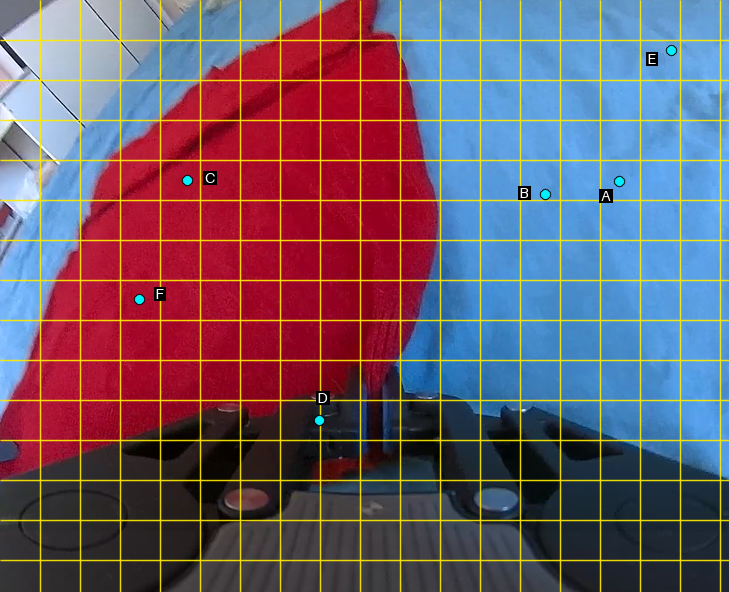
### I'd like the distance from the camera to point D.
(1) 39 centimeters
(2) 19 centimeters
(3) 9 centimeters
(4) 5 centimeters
3

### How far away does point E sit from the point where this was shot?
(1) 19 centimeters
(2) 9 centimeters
1

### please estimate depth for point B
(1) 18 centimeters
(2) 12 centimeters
1

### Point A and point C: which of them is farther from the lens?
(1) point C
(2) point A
1

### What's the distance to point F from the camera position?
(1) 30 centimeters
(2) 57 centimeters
1

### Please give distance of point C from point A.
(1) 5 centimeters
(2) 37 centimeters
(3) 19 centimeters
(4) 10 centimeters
2

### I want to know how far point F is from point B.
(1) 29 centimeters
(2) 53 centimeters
1

